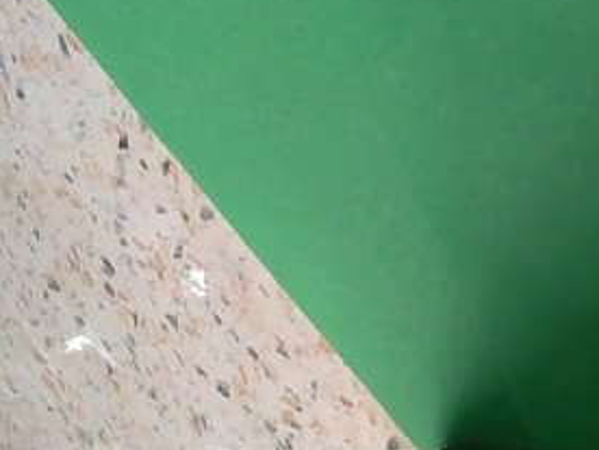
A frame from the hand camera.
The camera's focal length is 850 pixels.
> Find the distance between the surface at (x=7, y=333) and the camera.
0.19 meters
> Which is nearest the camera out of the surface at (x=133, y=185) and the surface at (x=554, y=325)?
The surface at (x=554, y=325)
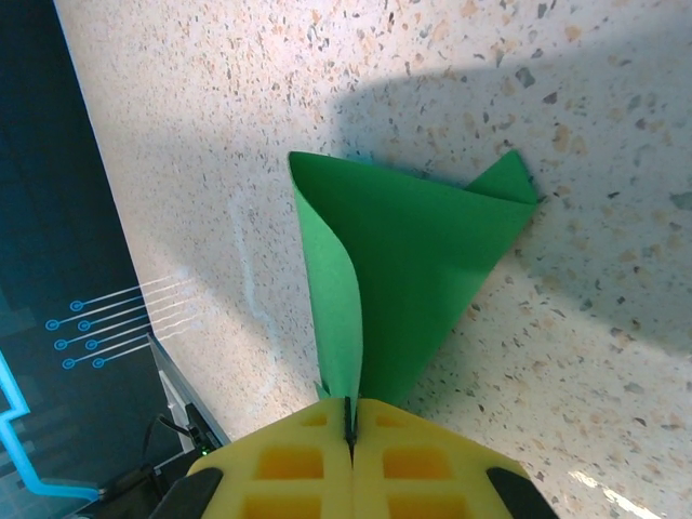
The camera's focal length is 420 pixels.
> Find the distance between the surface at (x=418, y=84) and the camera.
0.12 meters
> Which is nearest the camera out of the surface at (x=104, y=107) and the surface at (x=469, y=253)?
The surface at (x=469, y=253)
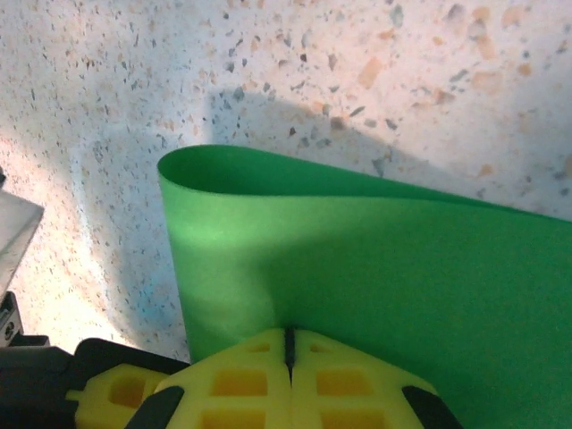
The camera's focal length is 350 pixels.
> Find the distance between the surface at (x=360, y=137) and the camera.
0.07 meters
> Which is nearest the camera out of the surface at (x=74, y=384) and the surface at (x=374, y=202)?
The surface at (x=374, y=202)
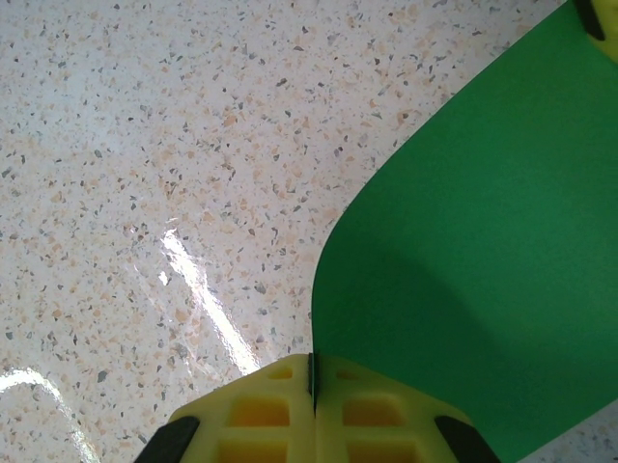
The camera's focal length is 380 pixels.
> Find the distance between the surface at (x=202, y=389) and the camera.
0.14 meters
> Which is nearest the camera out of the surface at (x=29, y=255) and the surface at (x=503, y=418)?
The surface at (x=503, y=418)
